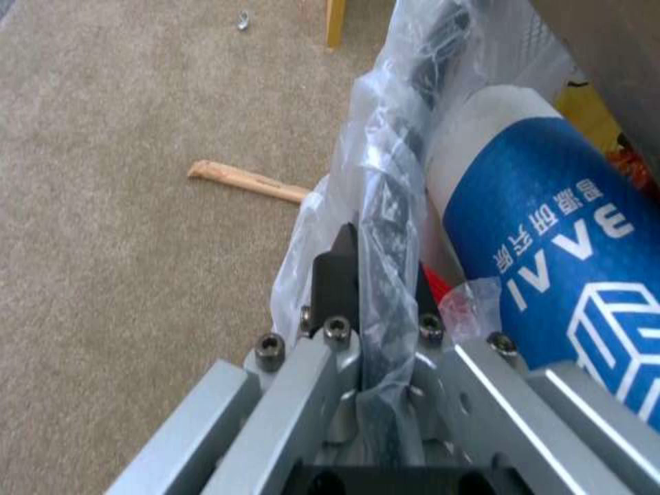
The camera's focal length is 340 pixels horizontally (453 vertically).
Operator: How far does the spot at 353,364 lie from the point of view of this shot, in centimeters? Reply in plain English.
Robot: In this image, the depth of the spot at 353,364 is roughly 9.7 cm.
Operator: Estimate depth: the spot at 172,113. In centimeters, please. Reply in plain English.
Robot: Along the camera's viewing axis, the spot at 172,113 is 52.8 cm out.
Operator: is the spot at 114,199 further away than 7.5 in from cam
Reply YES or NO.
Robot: YES
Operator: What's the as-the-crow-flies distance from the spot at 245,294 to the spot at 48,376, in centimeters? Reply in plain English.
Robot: Straight-line distance, the spot at 245,294 to the spot at 48,376: 21.7 cm.
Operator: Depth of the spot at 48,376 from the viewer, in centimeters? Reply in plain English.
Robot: The spot at 48,376 has a depth from the camera of 35.5 cm.
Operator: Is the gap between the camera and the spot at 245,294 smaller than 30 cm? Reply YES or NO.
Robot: NO
